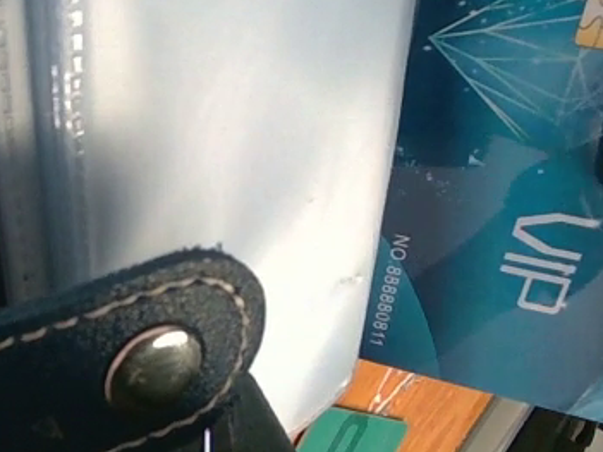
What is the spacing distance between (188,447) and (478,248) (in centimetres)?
6.7

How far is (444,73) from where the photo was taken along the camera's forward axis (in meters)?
0.11

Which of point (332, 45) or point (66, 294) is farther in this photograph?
point (332, 45)

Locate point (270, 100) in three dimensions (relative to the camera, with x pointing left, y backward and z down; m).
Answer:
(0.004, -0.081, -0.015)

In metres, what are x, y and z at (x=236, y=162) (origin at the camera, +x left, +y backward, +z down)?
(0.008, -0.080, -0.008)

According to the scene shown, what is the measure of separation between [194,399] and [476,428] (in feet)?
0.67

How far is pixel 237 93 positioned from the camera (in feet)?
0.25

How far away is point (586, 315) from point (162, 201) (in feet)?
0.27

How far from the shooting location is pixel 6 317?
50mm

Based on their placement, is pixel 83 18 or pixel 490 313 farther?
pixel 490 313

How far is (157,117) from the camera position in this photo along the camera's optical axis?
67mm

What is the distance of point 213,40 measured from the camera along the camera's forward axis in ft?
0.23

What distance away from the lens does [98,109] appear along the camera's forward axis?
6.1 cm

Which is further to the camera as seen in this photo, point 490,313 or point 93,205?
point 490,313

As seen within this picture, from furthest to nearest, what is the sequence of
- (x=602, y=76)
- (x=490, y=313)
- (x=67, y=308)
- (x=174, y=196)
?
(x=490, y=313), (x=602, y=76), (x=174, y=196), (x=67, y=308)

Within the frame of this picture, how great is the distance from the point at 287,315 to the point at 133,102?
5.1cm

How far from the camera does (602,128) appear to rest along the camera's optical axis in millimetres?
107

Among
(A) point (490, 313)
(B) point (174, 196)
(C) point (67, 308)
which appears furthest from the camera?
(A) point (490, 313)

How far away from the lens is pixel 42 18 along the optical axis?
0.05m

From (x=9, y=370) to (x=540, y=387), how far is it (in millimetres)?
105

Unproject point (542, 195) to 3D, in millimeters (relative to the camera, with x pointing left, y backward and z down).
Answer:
(-38, -114, -5)

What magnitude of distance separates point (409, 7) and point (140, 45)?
50 millimetres

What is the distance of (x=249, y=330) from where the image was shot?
0.217 feet
